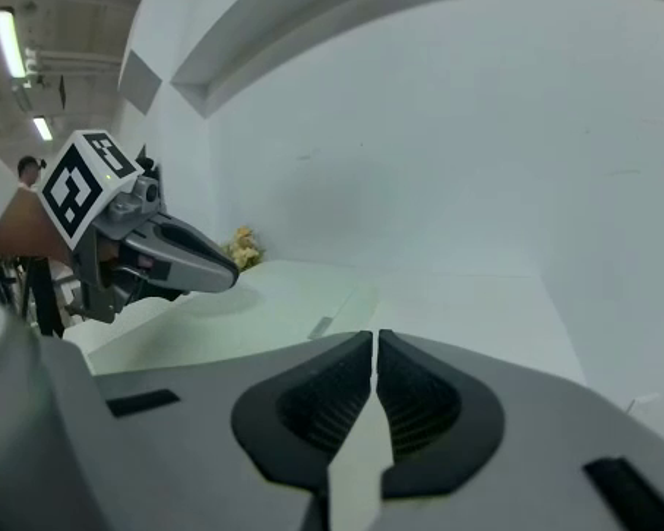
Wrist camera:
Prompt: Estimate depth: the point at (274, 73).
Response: 50.7cm

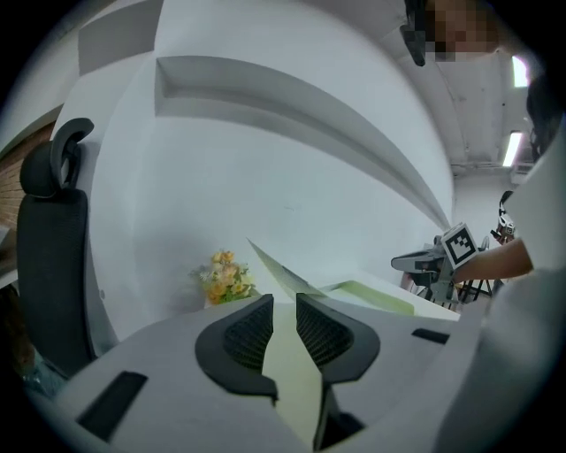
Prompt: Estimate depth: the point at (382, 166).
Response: 73.2cm

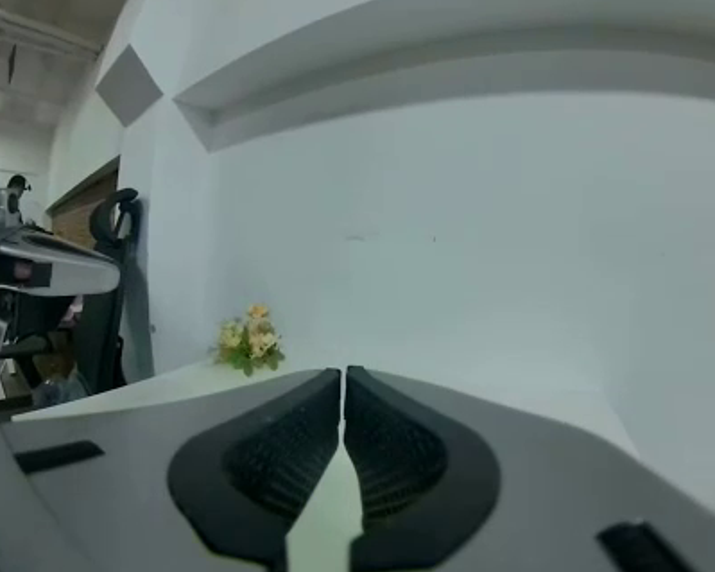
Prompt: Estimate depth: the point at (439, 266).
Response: 52.4cm

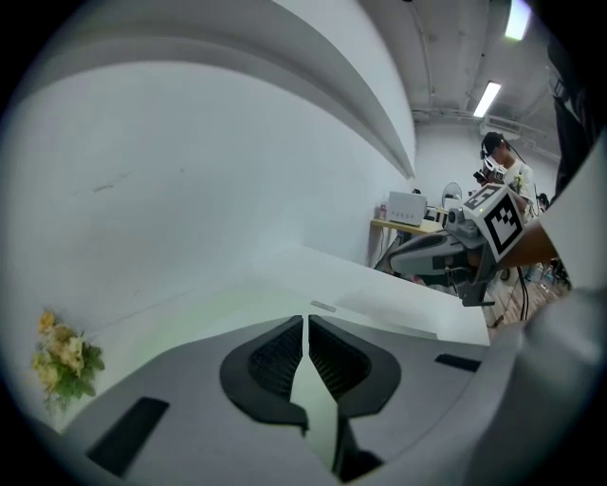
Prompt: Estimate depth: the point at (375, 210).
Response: 124.4cm

